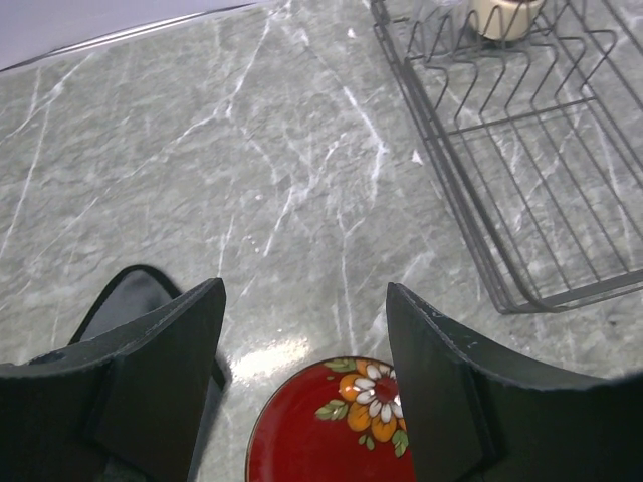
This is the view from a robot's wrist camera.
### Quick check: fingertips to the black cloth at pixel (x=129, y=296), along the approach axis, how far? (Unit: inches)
4.5

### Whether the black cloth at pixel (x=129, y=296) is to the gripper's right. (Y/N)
N

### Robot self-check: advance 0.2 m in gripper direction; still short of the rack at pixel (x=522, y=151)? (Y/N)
Y

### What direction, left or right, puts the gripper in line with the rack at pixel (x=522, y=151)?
right

